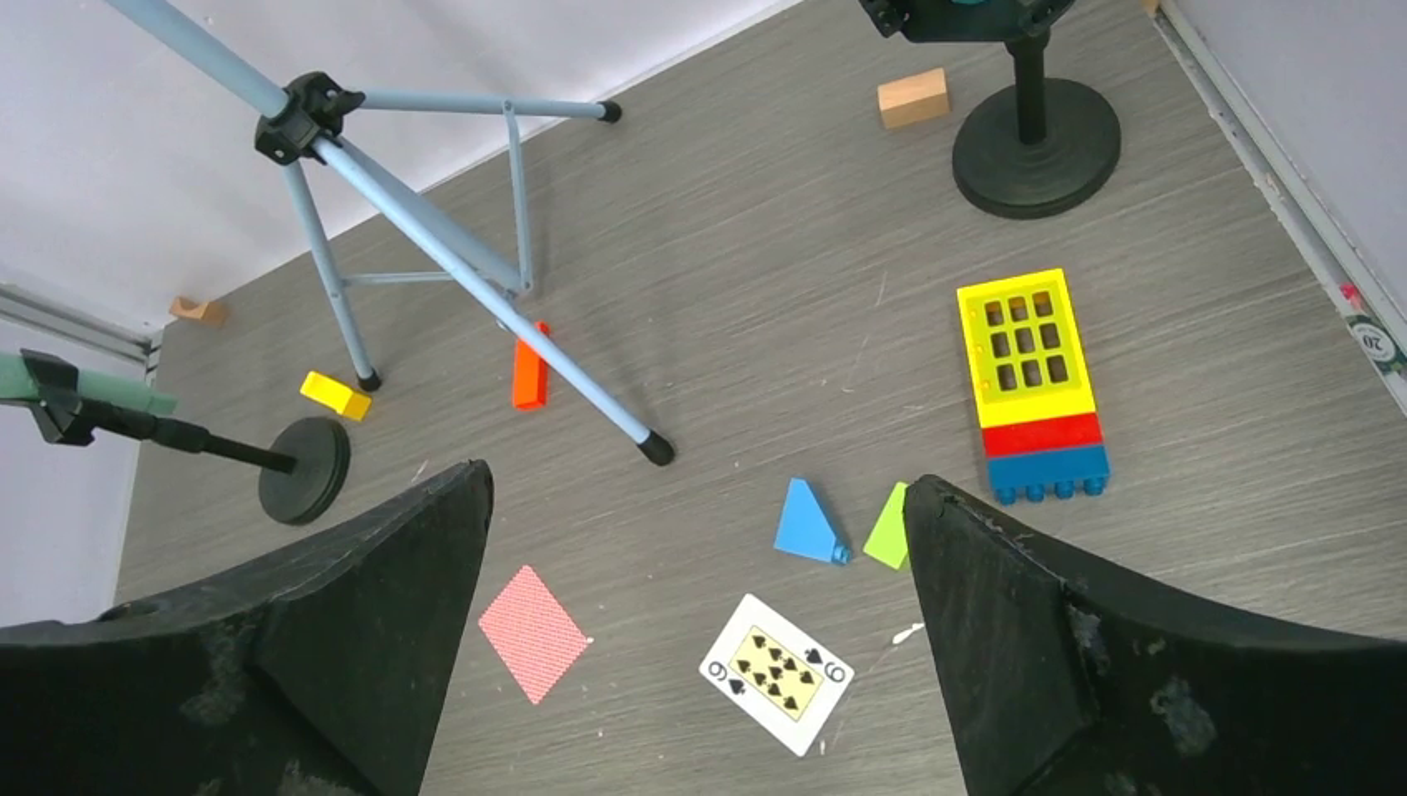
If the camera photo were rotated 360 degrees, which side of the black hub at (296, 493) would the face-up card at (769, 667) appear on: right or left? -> right
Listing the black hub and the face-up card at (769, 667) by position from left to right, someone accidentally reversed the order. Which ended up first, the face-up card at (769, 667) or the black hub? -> the face-up card
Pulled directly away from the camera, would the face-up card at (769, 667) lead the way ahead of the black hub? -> no
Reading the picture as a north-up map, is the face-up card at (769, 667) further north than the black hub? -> no
